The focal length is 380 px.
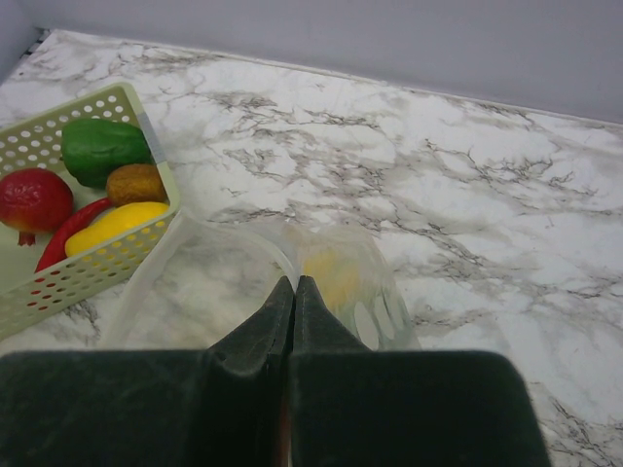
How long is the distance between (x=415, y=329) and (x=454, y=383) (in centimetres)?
36.2

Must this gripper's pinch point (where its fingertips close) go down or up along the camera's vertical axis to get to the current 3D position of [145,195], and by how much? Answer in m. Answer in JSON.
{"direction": "up", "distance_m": 0.065}

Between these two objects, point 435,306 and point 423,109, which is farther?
point 423,109

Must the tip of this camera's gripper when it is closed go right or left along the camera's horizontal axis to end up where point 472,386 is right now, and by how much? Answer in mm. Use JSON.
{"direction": "right", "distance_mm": 19}

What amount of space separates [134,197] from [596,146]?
546 mm

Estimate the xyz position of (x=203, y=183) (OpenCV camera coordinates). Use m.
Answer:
(-0.136, -0.065, 0.473)

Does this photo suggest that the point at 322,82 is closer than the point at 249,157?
No

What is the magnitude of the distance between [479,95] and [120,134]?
0.45 meters

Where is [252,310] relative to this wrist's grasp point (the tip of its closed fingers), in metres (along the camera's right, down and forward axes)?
(-0.057, 0.058, 0.244)

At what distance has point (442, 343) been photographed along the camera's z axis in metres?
0.37

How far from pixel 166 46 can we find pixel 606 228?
2.136ft

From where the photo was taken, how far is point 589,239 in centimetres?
40.2

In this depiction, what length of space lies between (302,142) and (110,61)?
0.36 metres

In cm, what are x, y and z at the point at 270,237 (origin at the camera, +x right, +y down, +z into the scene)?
(-5.0, 0.3, 43.2)

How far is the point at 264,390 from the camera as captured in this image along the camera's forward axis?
5.3 cm

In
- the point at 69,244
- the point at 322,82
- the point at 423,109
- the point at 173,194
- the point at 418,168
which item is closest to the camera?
the point at 173,194

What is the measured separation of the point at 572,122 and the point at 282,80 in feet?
1.26

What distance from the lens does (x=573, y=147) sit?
0.46 meters

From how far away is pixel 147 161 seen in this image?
1.488ft

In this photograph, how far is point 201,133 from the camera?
51.0cm

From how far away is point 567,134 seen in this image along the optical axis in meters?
0.47

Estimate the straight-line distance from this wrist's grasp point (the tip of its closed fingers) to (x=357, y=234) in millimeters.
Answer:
278

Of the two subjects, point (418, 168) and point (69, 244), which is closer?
point (69, 244)

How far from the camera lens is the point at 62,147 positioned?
42.4 cm

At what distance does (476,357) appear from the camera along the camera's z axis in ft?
0.11

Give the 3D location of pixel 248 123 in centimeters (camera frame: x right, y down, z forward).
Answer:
(-8.8, -15.1, 51.2)

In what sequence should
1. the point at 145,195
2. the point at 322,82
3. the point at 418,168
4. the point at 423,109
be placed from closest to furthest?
the point at 145,195, the point at 418,168, the point at 423,109, the point at 322,82
